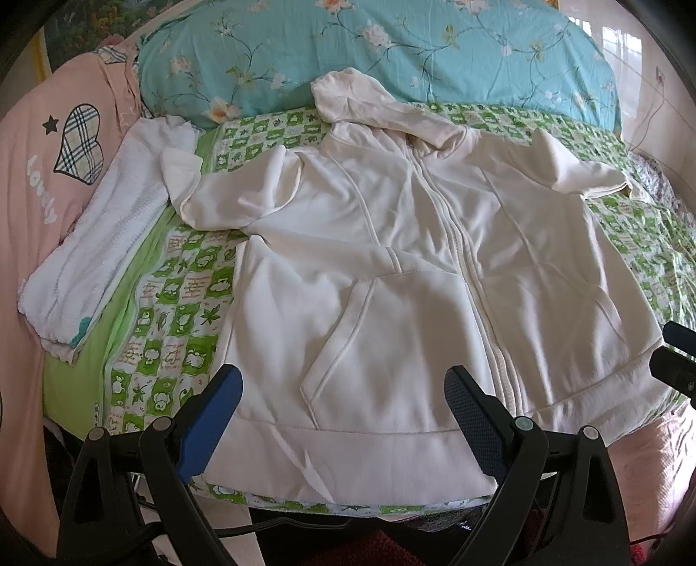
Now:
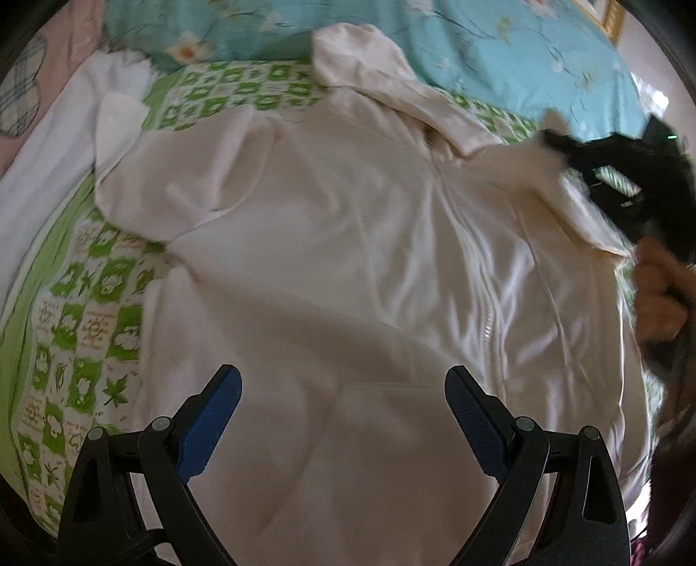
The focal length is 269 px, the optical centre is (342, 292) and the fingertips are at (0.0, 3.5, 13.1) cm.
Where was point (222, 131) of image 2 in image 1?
[265, 166]
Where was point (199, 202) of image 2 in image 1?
[262, 204]
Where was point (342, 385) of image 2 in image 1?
[357, 281]
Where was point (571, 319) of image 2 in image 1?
[535, 233]
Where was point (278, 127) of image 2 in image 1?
[303, 157]
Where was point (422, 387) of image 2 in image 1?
[408, 274]
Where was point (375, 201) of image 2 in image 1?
[372, 188]
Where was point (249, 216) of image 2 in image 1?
[295, 207]
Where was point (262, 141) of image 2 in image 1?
[295, 167]
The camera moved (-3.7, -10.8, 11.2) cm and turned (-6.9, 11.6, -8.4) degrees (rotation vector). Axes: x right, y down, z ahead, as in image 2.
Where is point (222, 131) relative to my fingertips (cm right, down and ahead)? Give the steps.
Same point in image 1: (265, 166)
Lens distortion: too large to triangulate
Depth ≈ 22.6 cm
Right of the camera ≈ -12.7 cm
Down from the camera ≈ -17.0 cm
From the fingertips = (right, down, depth) − fingertips = (-12.7, -17.0, 22.6) − (0.0, 3.5, 13.1) = (-12.7, -20.5, 9.5) cm
If I closed now, would that point be between the fingertips? no
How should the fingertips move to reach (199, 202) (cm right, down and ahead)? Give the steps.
Same point in image 1: (262, 204)
Lens distortion: large, but it mostly cancels out here
Corrected for the turn = (262, 204) rotated by (6.9, -11.6, 8.4) degrees = (211, 140)
Parallax in y = 140 − 202 = -62 px
Pixels from centre = 140 − 292 = -152 px
Depth = (focal length × move down − pixels from centre × move ahead) / parallax = (269 × (-10.8) − (-152) × 11.2) / (-62) = (-2905.2 − (-1702.4)) / (-62) = -1202.8 / (-62) = 19.4 cm
Right of the camera ≈ -11.9 cm
Down from the camera ≈ -7.6 cm
From the fingertips = (right, down, depth) − fingertips = (-11.9, -7.6, 19.4) − (0.0, 3.5, 13.1) = (-11.9, -11.1, 6.3) cm
If I closed now, would that point be between the fingertips? no
